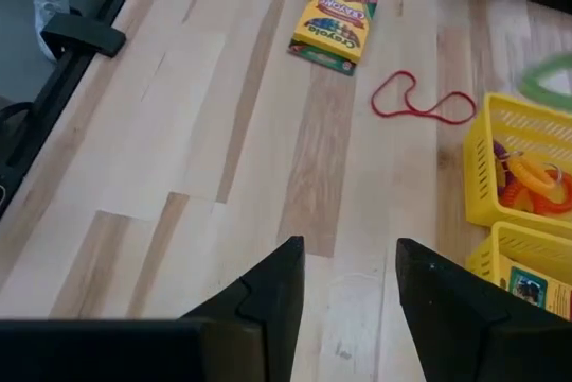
How far the fingers are from the yellow basket at pixel (565, 139)? No need to be exact.
Answer: ~13in
Is 30in more than the distance from the fingertips to the crayon box at pixel (334, 24)? (yes/no)
Answer: yes
